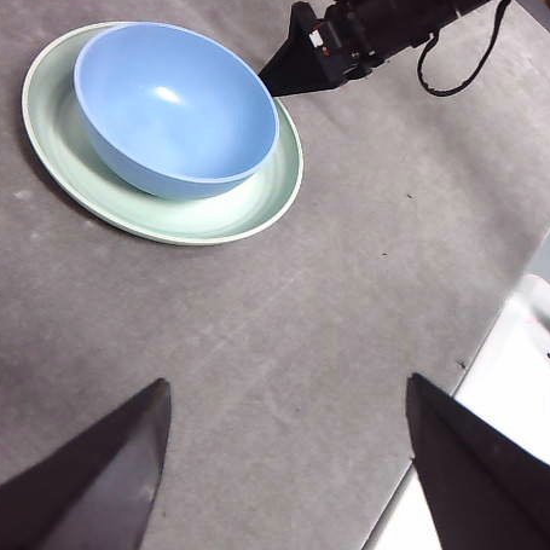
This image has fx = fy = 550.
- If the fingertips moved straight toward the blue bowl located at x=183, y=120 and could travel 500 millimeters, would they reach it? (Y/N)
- Y
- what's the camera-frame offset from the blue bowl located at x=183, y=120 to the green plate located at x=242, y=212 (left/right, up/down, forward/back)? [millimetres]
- 48 millimeters to the right / 74 millimeters down / 22 millimeters back
